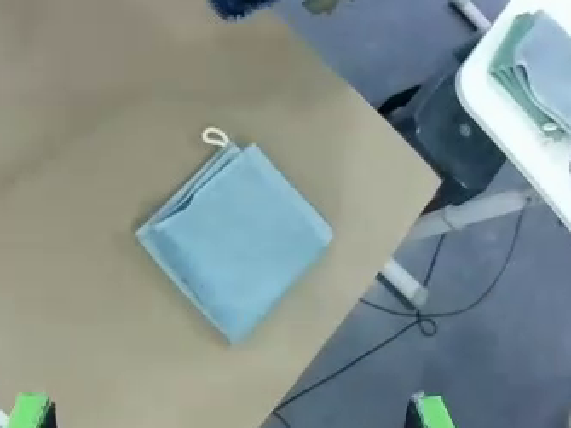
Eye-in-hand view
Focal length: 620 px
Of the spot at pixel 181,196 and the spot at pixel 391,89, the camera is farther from the spot at pixel 391,89.
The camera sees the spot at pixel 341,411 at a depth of 1.672 metres.
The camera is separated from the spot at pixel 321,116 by 0.807 metres.
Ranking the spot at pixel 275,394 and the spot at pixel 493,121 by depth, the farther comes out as the spot at pixel 493,121.
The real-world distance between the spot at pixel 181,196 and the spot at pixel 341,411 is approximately 1.156 metres.
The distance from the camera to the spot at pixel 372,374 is 1.724 metres.
